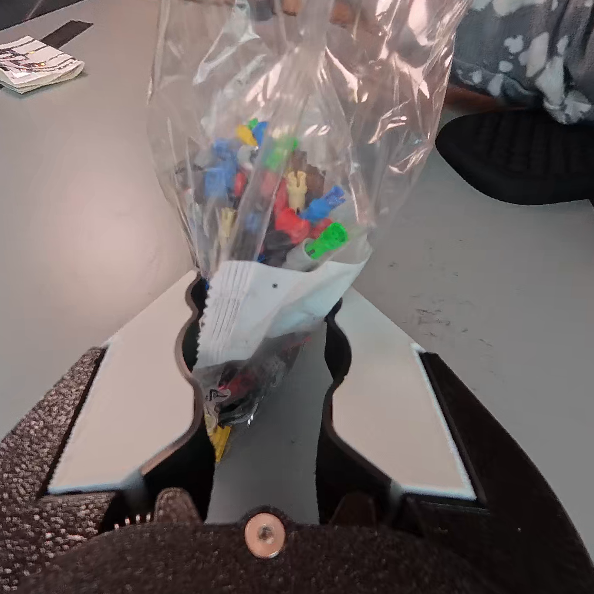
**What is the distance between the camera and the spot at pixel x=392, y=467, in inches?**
2.6 inches

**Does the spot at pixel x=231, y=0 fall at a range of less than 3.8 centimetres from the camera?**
no

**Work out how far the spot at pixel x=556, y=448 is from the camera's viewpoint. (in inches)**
7.7 inches

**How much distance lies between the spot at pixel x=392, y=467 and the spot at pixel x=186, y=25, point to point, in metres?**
0.102 metres

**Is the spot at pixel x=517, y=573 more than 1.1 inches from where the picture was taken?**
yes

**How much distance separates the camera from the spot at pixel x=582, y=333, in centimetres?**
24.6 centimetres

